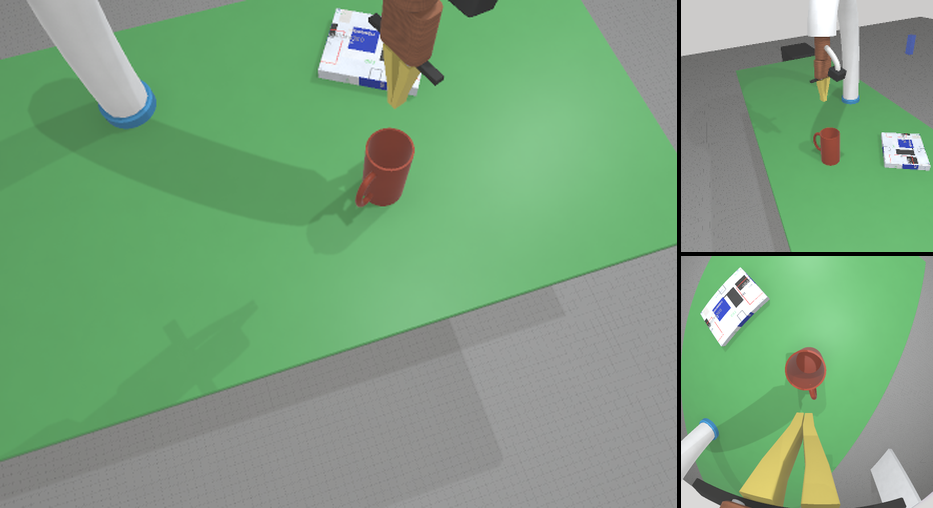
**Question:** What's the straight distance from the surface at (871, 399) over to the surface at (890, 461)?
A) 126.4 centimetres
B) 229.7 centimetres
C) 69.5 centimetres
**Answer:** A)

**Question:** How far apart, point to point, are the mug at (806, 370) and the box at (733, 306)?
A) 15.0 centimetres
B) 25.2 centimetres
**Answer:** B)

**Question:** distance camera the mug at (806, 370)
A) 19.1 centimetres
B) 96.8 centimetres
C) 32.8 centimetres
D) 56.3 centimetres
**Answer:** C)

